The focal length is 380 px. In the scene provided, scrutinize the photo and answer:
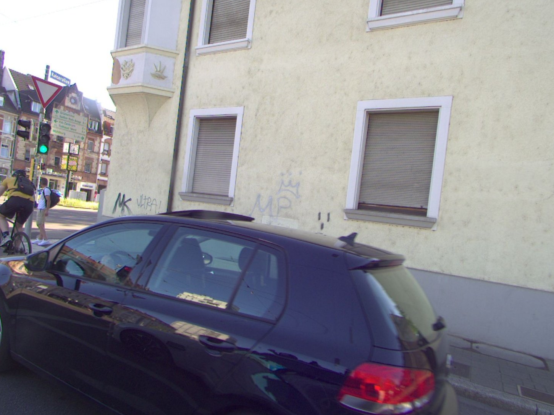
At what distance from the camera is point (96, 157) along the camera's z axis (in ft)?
211

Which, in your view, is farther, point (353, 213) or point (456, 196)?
point (353, 213)

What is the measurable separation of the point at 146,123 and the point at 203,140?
187 cm

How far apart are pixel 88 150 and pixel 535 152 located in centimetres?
6835

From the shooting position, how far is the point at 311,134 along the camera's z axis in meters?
7.38

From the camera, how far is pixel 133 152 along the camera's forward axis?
9747 millimetres

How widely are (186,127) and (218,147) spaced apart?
1009mm

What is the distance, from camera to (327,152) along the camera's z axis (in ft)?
23.5

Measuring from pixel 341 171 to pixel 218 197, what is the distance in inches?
108

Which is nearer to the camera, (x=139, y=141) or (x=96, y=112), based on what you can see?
(x=139, y=141)

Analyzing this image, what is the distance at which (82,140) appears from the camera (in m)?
10.8

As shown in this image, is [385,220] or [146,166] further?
[146,166]

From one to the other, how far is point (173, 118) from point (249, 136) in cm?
233

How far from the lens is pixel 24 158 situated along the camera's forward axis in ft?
177

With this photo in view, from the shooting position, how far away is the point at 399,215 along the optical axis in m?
6.36

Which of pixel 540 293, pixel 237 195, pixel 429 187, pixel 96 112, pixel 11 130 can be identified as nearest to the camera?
pixel 540 293

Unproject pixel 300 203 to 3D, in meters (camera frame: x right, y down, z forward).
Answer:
(0.45, -0.07, 7.36)

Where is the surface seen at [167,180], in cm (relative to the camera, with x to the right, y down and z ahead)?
(-267, -62, 908)

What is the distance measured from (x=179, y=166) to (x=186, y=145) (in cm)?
51

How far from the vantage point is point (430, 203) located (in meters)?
6.31

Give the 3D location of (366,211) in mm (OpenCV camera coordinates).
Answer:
(1545, 78, 6640)

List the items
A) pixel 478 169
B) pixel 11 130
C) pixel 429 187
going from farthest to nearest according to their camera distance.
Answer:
pixel 11 130 → pixel 429 187 → pixel 478 169

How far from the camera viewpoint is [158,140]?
9.30 m
